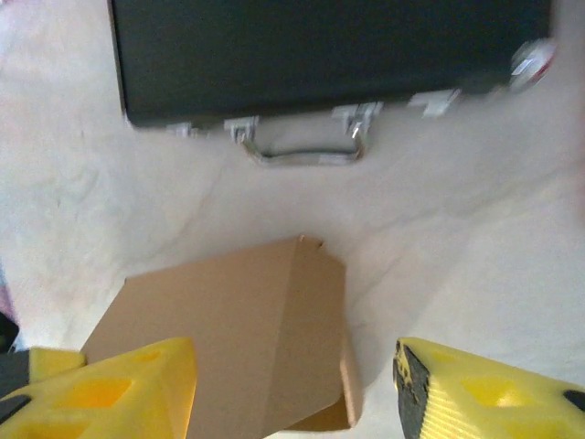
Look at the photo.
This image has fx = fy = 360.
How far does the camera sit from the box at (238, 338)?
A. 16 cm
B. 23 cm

B. 23 cm

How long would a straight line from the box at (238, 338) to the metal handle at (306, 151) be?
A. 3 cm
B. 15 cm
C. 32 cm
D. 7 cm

B. 15 cm

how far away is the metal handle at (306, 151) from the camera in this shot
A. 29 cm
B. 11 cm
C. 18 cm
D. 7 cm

A. 29 cm

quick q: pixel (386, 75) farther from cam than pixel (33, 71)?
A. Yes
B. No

B. No

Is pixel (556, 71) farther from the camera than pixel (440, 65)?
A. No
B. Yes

B. Yes

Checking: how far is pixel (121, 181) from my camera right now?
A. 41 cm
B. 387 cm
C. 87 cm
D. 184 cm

A. 41 cm

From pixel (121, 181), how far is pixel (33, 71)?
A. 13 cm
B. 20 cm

B. 20 cm

